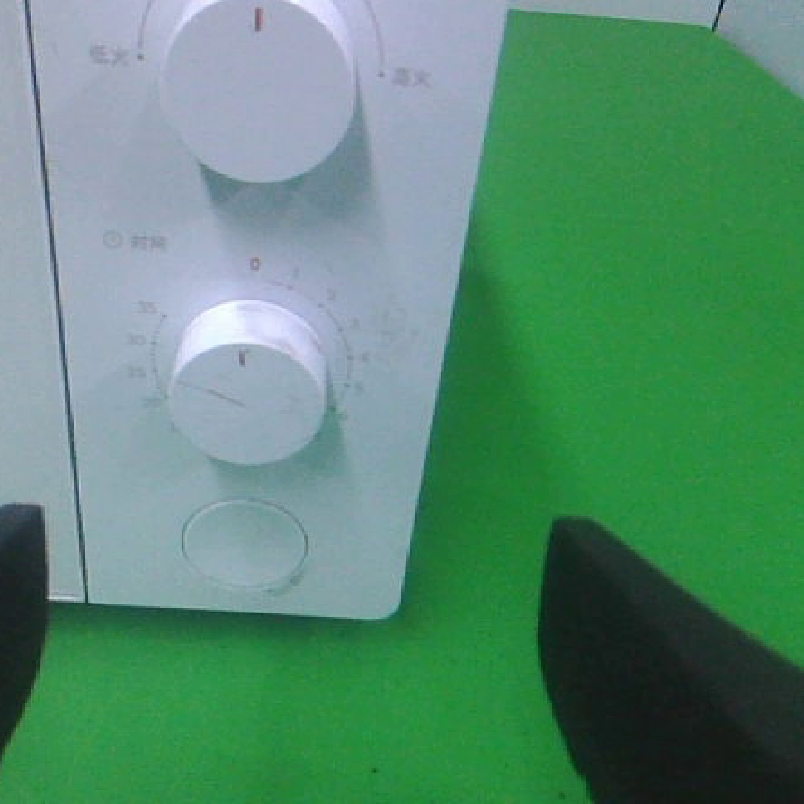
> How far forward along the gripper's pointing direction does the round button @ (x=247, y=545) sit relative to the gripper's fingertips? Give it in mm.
114
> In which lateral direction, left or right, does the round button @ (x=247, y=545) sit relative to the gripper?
left
